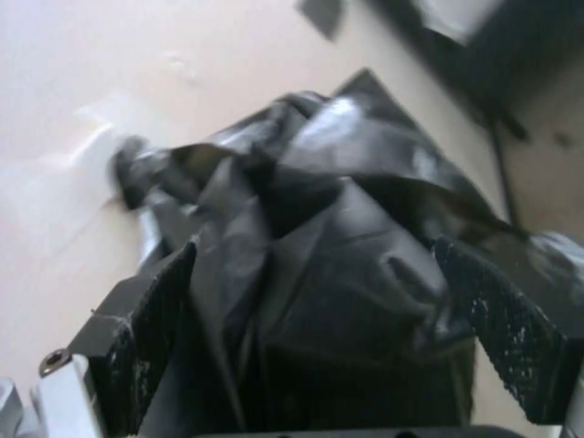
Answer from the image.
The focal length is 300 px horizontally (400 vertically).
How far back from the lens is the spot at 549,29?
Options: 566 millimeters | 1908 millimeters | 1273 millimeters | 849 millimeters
566 millimeters

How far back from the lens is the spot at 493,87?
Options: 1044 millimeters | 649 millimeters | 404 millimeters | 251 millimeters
649 millimeters

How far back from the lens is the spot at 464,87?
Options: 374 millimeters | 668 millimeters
668 millimeters

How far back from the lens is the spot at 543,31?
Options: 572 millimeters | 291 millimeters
572 millimeters

